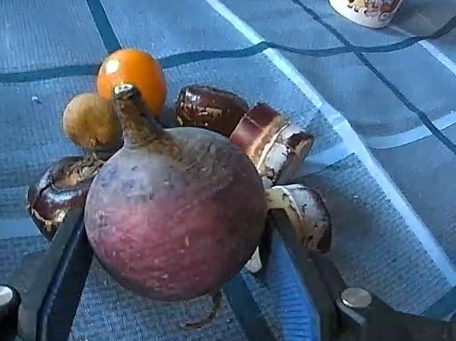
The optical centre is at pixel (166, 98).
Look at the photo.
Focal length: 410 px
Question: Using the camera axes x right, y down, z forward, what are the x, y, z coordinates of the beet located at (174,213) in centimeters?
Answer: [0.0, 2.3, 9.0]

